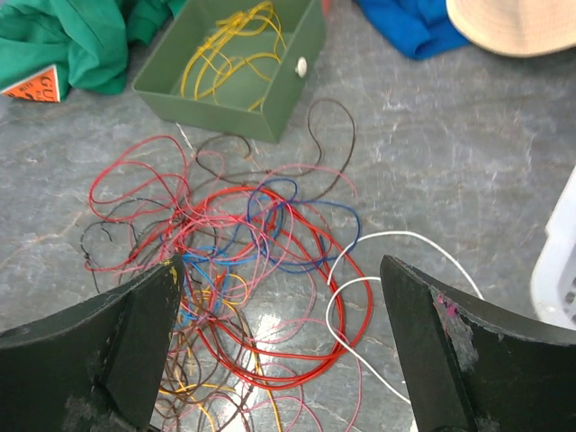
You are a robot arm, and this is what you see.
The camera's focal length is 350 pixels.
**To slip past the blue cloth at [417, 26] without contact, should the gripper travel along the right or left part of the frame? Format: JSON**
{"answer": "left"}

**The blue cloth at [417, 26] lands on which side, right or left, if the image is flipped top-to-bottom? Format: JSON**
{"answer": "right"}

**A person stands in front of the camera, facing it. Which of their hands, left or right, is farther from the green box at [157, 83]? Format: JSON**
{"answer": "left"}

